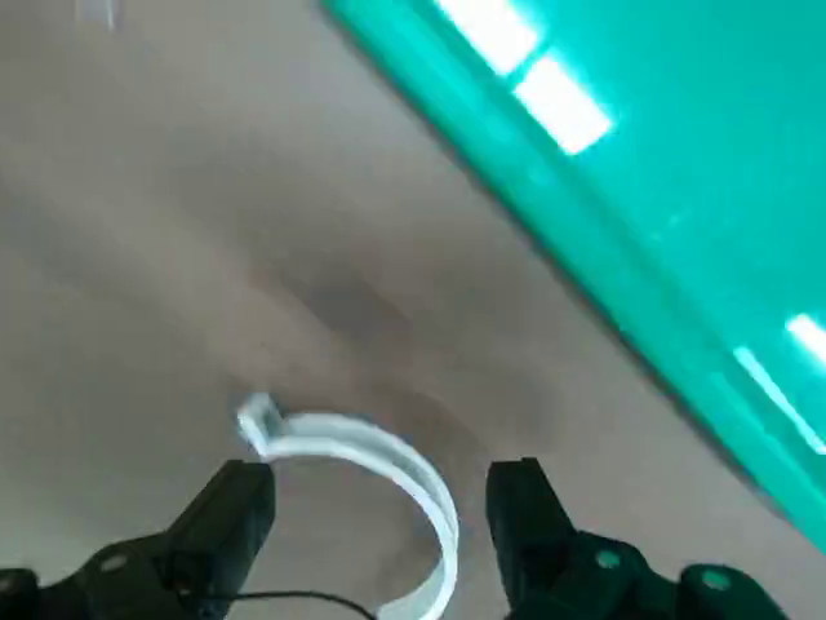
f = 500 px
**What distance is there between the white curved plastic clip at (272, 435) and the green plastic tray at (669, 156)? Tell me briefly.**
Just about 18.6 centimetres.

